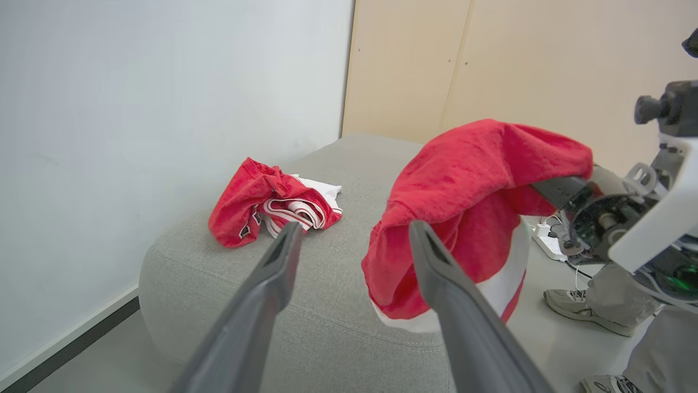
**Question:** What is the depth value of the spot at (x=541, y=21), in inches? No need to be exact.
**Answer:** 42

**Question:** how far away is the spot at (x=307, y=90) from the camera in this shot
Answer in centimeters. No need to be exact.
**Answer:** 117

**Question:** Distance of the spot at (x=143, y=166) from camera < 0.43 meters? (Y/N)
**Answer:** N

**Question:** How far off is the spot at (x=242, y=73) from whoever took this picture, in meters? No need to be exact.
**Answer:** 0.80

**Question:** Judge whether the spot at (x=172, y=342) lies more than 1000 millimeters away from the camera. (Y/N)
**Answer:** N

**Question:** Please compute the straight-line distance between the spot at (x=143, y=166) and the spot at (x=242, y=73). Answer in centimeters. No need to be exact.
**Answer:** 41

